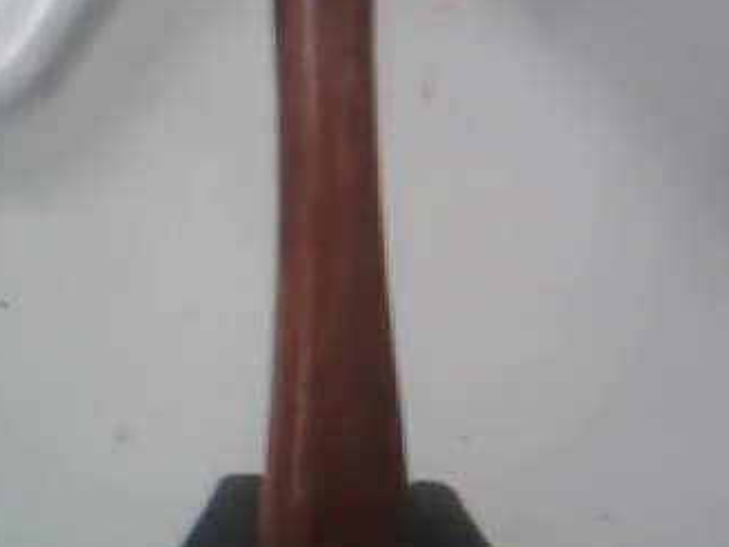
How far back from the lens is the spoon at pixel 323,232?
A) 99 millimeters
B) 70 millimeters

A

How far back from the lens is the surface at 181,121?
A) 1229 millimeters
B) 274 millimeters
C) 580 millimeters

B

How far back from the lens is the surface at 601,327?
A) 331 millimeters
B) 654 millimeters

A

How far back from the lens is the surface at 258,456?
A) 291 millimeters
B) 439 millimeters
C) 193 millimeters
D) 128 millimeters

A

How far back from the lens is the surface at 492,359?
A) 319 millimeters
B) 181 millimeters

A

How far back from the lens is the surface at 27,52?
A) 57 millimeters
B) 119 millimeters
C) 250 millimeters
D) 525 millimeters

C

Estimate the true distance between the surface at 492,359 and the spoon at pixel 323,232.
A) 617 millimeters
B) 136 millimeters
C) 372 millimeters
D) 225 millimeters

D

